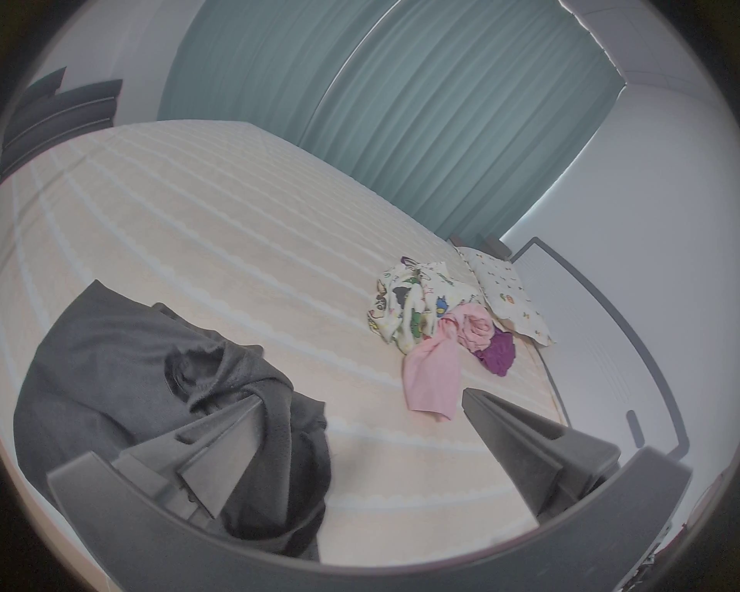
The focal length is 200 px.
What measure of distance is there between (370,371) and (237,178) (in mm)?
521

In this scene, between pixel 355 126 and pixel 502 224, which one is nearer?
pixel 355 126

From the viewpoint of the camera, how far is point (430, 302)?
314 millimetres

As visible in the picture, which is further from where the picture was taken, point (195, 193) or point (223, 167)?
point (223, 167)

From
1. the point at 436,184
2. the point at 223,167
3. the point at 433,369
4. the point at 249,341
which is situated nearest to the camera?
the point at 249,341

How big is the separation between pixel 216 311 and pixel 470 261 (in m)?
1.170

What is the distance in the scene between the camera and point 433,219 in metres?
1.469

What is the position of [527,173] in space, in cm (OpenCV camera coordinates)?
(121.2, -93.7, 111.9)

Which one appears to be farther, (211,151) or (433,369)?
(211,151)

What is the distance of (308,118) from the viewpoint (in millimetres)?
1065

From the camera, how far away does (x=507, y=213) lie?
1.350 m

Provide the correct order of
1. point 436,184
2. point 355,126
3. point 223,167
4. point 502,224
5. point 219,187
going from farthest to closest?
point 502,224 > point 436,184 > point 355,126 > point 223,167 > point 219,187

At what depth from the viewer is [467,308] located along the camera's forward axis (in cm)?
39.2

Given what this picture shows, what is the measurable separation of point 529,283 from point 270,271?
1362mm

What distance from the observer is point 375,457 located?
0.600 feet

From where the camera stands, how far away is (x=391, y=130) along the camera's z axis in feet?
3.591

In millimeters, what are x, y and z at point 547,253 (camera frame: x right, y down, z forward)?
(1126, -269, 982)

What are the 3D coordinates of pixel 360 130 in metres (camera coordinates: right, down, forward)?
(-0.056, -1.116, 1.110)

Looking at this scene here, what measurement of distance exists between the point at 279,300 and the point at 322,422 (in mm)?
161

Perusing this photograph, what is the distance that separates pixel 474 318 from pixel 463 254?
34.62 inches

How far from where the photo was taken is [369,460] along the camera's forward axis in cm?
17.7

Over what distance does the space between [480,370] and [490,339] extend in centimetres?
8.9

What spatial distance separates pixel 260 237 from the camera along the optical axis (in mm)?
309
